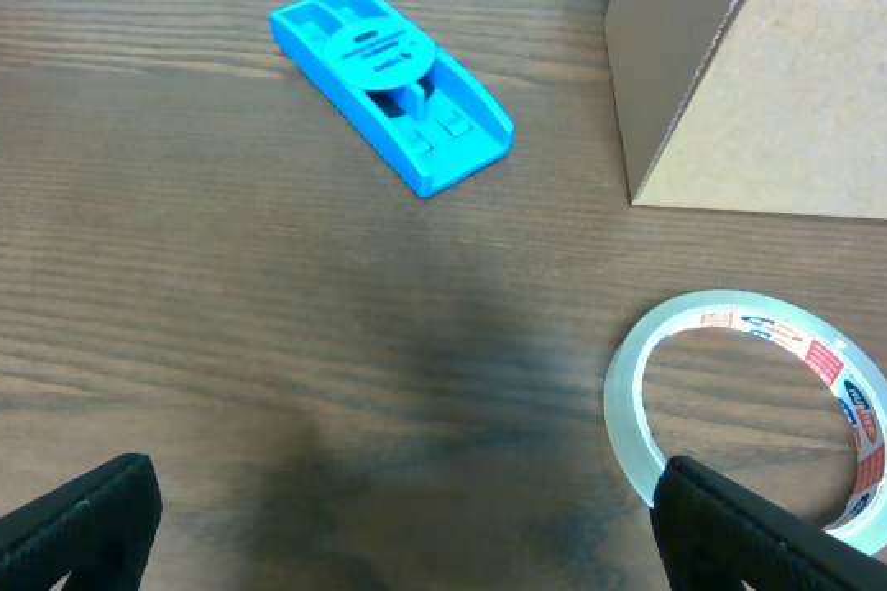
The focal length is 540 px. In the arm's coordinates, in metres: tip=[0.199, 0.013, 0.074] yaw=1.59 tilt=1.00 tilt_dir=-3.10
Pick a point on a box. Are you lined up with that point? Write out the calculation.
Box: at (767, 87)
Spot straight below the gripper: (404, 542)
Gap right in the image ~ 0.119 m
Gap up in the image ~ 0.128 m
Image right, in the arm's axes = (cos(yaw), sin(yaw)) = (cos(1.59), sin(1.59)) = (-0.019, 1.000)
Image up, in the arm's axes = (-sin(yaw), cos(yaw)) = (-1.000, -0.019)
Move = gap right * image right + gap up * image up = 0.119 * (-0.019, 1.000) + 0.128 * (-1.000, -0.019) = (-0.130, 0.117) m
Target = tip + move = (0.199, 0.013) + (-0.130, 0.117) = (0.069, 0.130) m
Distance to move = sqrt((-0.130)**2 + 0.117**2) = 0.175 m
Lined up (within 0.02 m)? 0.175 >= 0.02, so no
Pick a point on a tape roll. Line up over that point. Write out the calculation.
Tape roll: at (720, 309)
Spot straight below the gripper: (404, 542)
Gap right in the image ~ 0.117 m
Gap up in the image ~ 0.078 m
Image right, in the arm's axes = (cos(yaw), sin(yaw)) = (cos(1.59), sin(1.59)) = (-0.019, 1.000)
Image up, in the arm's axes = (-sin(yaw), cos(yaw)) = (-1.000, -0.019)
Move = gap right * image right + gap up * image up = 0.117 * (-0.019, 1.000) + 0.078 * (-1.000, -0.019) = (-0.080, 0.116) m
Target = tip + move = (0.199, 0.013) + (-0.080, 0.116) = (0.119, 0.129) m
Distance to move = sqrt((-0.080)**2 + 0.116**2) = 0.141 m
Lined up before the move (within 0.02 m)? 0.141 >= 0.02, so no
